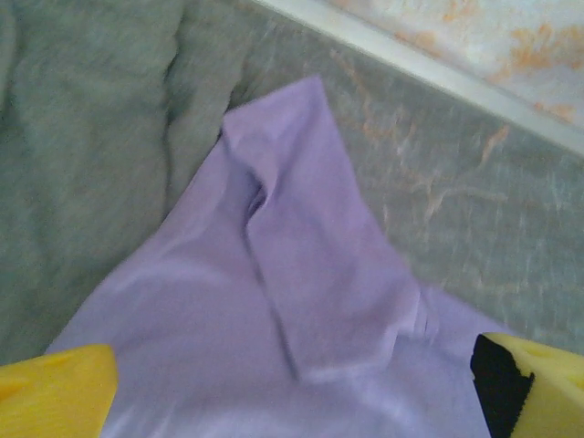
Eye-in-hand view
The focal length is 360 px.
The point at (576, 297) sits 30 centimeters from the camera.
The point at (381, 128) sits 26 centimeters from the camera.
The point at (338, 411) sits 25 centimeters from the camera.
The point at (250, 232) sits 23 centimeters from the camera.
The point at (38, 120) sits 17 centimeters from the camera.
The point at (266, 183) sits 22 centimeters from the camera.
